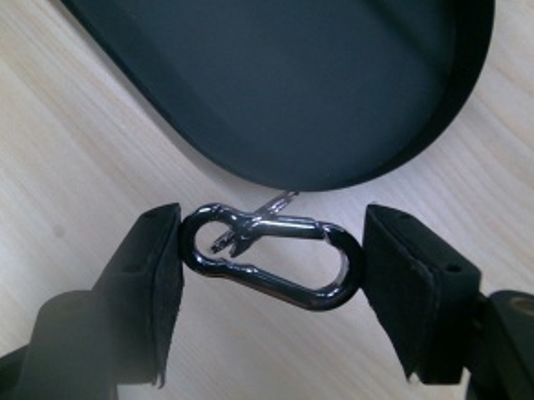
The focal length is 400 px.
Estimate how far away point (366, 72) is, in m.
0.196
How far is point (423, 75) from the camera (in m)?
0.194
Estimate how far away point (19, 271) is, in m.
0.206
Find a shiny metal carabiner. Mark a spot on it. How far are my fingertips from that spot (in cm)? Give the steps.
Where the fingertips would meet: at (268, 234), depth: about 11.2 cm
Shiny metal carabiner: at (253, 225), depth: about 9.3 cm
Ahead = object depth - fingertip depth = 9.3 - 11.2 = -1.9 cm
Right of the fingertips: about -0.5 cm
Down from the fingertips: about -0.3 cm
Distance = sqrt(ahead^2 + right^2 + down^2) = sqrt((-1.9)^2 + (-0.5)^2 + (-0.3)^2) = 2.0 cm
